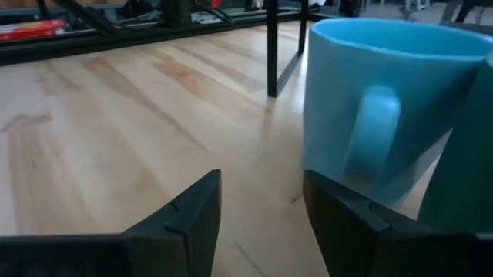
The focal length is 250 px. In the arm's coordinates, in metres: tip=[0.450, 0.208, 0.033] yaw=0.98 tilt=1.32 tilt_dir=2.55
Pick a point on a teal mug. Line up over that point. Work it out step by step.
Teal mug: at (456, 210)
Where the gripper would land: (266, 239)
Offset right in the image ≈ 0.068 m
Offset up in the image ≈ -0.019 m, ignoring height (the point only appears above the landing spot because of the viewpoint)
Image right, in the arm's axes = (cos(yaw), sin(yaw)) = (cos(0.98), sin(0.98)) = (0.557, 0.830)
Image up, in the arm's axes = (-sin(yaw), cos(yaw)) = (-0.830, 0.557)
Move = offset right · image right + offset up · image up = 0.068 · (0.557, 0.830) + (-0.019) · (-0.830, 0.557) = (0.054, 0.046) m
New position = tip + move = (0.450, 0.208) + (0.054, 0.046) = (0.504, 0.254) m
Distance to move = √(0.054² + 0.046²) = 0.071 m
Lined up already (within 0.02 m)? 0.071 ≥ 0.02, so no
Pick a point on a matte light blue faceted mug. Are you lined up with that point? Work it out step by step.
Matte light blue faceted mug: at (393, 68)
Where the gripper would land: (266, 239)
Offset right in the image ≈ 0.048 m
Offset up in the image ≈ 0.014 m
Image right, in the arm's axes = (cos(yaw), sin(yaw)) = (cos(0.98), sin(0.98)) = (0.557, 0.830)
Image up, in the arm's axes = (-sin(yaw), cos(yaw)) = (-0.830, 0.557)
Move = offset right · image right + offset up · image up = 0.048 · (0.557, 0.830) + 0.014 · (-0.830, 0.557) = (0.015, 0.048) m
New position = tip + move = (0.450, 0.208) + (0.015, 0.048) = (0.465, 0.256) m
Distance to move = √(0.015² + 0.048²) = 0.050 m
Lined up (within 0.02 m)? 0.050 ≥ 0.02, so no
